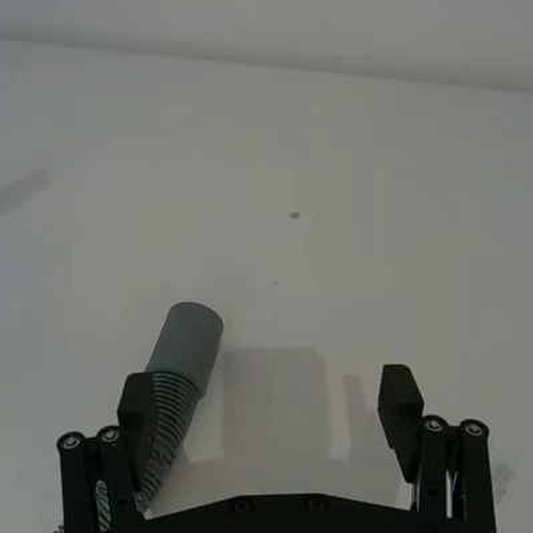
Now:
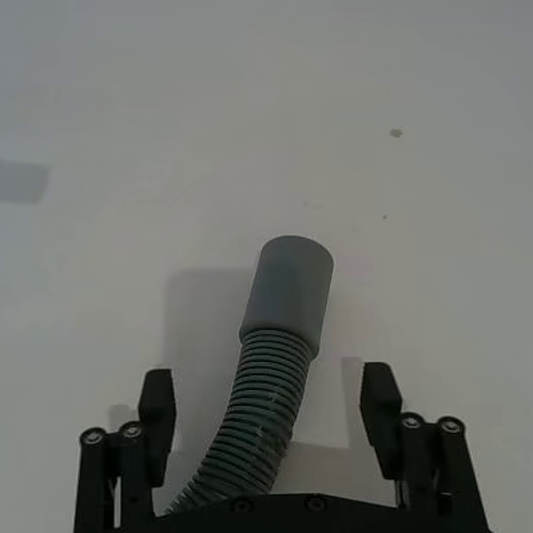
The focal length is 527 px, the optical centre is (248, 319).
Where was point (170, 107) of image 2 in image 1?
[111, 210]
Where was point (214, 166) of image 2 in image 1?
[140, 254]
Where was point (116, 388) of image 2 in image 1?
[52, 426]
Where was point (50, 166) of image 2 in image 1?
[17, 260]
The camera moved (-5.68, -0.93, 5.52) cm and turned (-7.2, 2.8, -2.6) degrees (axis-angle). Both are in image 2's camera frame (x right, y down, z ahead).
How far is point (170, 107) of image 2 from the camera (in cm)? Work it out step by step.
Same point in image 1: (111, 210)
Lens distortion: small
Without the rotation = (111, 210) rotated by (7.2, -2.8, 2.6) degrees = (85, 129)
Shift in x = 85 - 170 = -85 px
Pixels from centre = 85 - 248 = -163 px
Depth = (focal length × move right - pixels from centre × move ahead) / shift = (527 × (-5.68) - (-163) × 5.52) / (-85) = (-2993.36 - (-899.76)) / (-85) = -2093.6 / (-85) = 24.6 cm
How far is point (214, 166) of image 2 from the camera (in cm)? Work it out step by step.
Same point in image 1: (140, 254)
Lens distortion: small
Without the rotation = (140, 254) rotated by (7.2, -2.8, 2.6) degrees = (115, 179)
Shift in x = 115 - 214 = -99 px
Pixels from centre = 115 - 248 = -133 px
Depth = (focal length × move right - pixels from centre × move ahead) / shift = (527 × (-5.68) - (-133) × 5.52) / (-99) = (-2993.36 - (-734.16)) / (-99) = -2259.2 / (-99) = 22.8 cm
